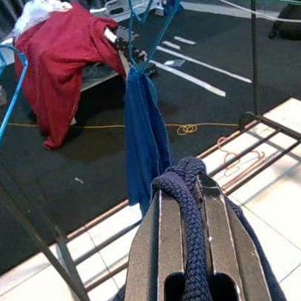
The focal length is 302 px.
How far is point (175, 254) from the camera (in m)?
0.070
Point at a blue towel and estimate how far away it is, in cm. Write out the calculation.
Pixel: (145, 141)
Edge pixels: (125, 139), (168, 138)
Span in pixels = √((168 − 125)² + (139 − 138)²) = 43 px
True span ≈ 10.8 cm
Depth = focal length × true span / span in pixels = 302 × 10.8 / 43 = 75.9 cm
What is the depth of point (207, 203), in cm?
8.4
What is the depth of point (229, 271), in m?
0.066
